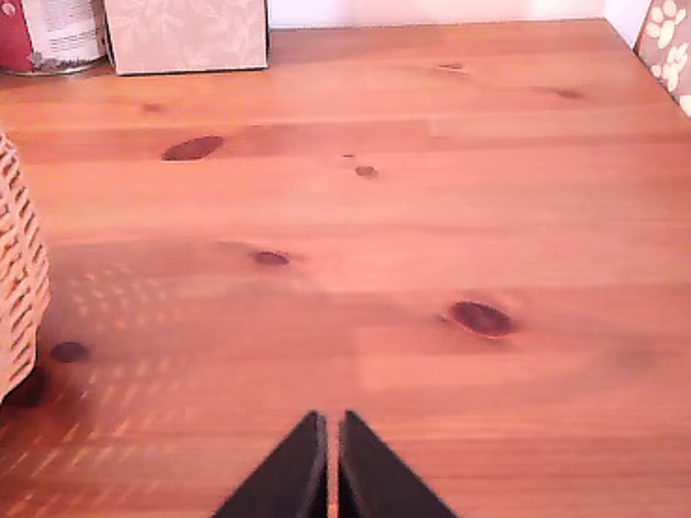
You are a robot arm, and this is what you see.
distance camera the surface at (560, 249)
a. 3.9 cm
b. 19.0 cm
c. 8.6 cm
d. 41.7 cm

d.

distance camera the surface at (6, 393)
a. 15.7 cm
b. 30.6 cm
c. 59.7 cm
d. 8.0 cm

b.

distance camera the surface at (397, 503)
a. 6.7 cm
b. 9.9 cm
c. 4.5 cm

b.

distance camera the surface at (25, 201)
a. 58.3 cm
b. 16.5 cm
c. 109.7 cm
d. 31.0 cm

d.

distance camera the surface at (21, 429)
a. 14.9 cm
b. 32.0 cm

b.

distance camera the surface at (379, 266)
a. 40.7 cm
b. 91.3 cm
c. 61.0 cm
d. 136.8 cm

a.

